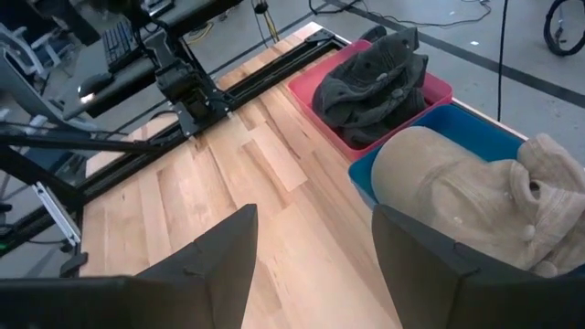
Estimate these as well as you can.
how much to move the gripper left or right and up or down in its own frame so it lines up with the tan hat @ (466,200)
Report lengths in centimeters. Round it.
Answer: right 18 centimetres; down 9 centimetres
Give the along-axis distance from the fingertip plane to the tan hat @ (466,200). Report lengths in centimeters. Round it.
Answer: 19 centimetres
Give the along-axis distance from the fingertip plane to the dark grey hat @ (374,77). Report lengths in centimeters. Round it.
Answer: 40 centimetres
